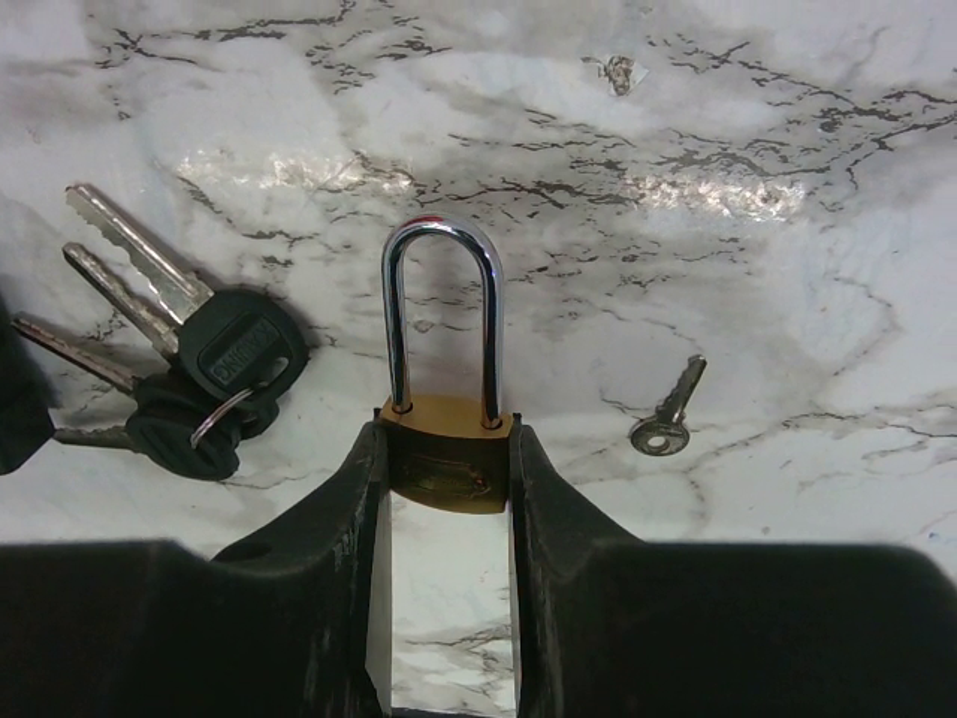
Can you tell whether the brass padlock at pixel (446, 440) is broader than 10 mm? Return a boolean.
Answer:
true
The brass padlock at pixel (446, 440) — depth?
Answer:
129 mm
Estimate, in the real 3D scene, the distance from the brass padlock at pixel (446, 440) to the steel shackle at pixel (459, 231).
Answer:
47 mm
